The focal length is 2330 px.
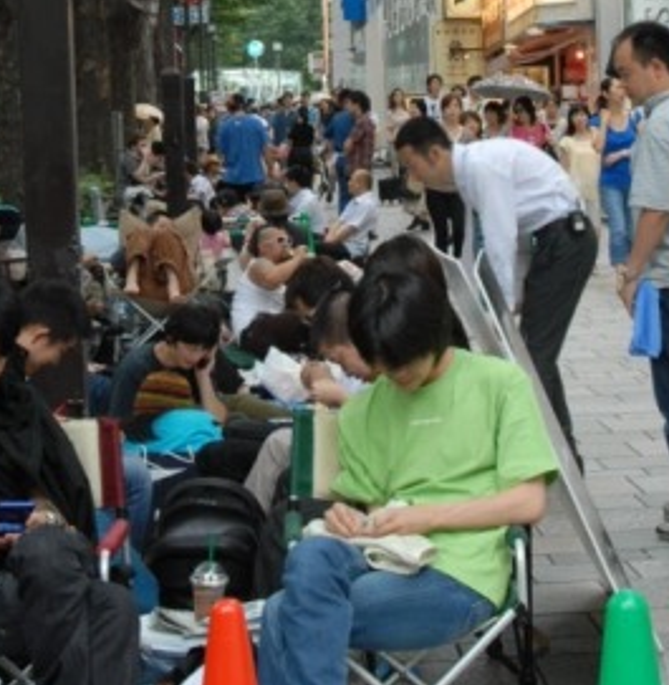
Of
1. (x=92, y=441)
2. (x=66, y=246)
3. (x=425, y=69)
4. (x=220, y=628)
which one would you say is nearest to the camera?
(x=220, y=628)

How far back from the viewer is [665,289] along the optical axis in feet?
29.8

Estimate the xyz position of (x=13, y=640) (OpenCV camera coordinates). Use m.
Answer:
(-0.82, 0.76, 5.93)

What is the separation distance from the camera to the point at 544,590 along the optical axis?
837 cm

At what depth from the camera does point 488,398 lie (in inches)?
243

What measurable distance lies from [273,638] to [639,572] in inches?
132

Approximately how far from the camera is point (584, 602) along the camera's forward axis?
8.12 m

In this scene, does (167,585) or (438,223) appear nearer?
(167,585)

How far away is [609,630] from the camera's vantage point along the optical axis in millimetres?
4464

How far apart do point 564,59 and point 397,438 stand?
4676 centimetres

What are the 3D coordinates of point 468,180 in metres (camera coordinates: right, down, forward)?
(0.53, -0.63, 9.23)

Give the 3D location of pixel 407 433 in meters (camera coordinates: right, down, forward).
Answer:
(0.19, 0.24, 6.20)

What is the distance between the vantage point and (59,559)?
5.79 metres

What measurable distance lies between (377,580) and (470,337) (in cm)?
195

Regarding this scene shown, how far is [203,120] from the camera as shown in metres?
45.7

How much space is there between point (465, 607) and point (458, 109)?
21237mm

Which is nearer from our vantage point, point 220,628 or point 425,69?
point 220,628

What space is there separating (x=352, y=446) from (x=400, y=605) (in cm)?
62

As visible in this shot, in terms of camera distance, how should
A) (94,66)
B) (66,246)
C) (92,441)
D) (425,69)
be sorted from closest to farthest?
(92,441) → (66,246) → (94,66) → (425,69)

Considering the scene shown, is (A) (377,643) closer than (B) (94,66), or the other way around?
(A) (377,643)

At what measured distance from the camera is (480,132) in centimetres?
2804

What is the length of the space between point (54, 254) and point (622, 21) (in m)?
27.7

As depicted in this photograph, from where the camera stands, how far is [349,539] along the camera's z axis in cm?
593
